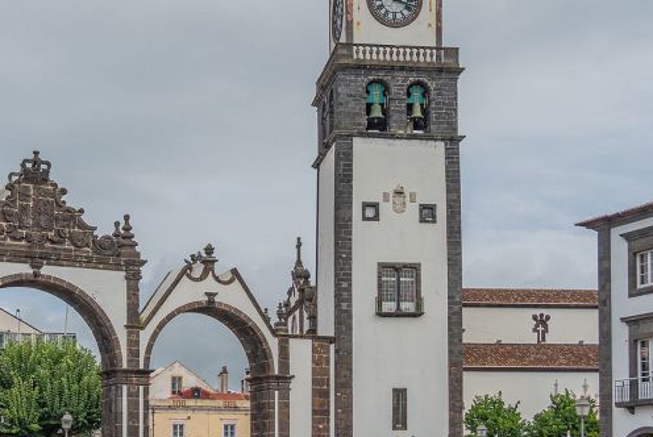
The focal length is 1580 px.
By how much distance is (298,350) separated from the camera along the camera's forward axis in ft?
135

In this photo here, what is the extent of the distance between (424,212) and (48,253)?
28.4 metres

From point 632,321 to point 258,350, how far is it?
14788 millimetres

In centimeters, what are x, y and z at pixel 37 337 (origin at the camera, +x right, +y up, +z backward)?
(-1165, -480, -6373)

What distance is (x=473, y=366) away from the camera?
70303 millimetres

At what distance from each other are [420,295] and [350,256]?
330cm

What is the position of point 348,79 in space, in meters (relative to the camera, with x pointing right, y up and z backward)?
(0.89, 5.69, -64.53)

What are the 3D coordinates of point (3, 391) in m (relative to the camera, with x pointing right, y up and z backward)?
(-12.49, -6.68, -61.14)

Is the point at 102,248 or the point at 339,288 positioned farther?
the point at 339,288

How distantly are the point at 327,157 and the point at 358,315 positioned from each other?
7353 millimetres

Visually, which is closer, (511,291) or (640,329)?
(640,329)

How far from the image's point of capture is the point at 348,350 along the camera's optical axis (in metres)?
63.1

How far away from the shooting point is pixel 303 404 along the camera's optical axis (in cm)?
4097

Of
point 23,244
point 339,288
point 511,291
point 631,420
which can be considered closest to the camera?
point 23,244

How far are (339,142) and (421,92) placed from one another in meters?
4.23

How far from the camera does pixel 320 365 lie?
41.4 metres

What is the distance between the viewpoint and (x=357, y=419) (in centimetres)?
6283

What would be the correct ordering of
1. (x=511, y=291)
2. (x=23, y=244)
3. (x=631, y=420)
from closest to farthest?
(x=23, y=244) < (x=631, y=420) < (x=511, y=291)

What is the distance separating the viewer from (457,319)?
64.3 m

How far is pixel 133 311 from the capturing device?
3928 centimetres

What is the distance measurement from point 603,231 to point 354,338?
14.2 m

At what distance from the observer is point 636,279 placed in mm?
50555

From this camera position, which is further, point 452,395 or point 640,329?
point 452,395
